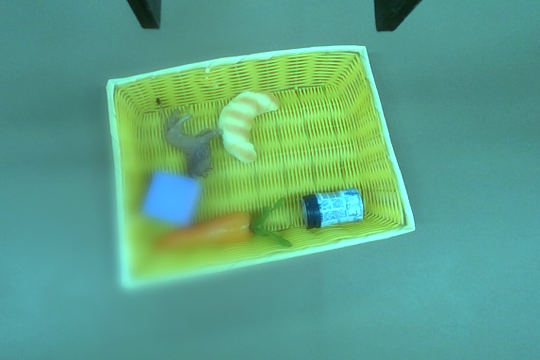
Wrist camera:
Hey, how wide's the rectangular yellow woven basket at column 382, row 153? approx. 38.3 cm
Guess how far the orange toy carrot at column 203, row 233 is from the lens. approx. 50.9 cm
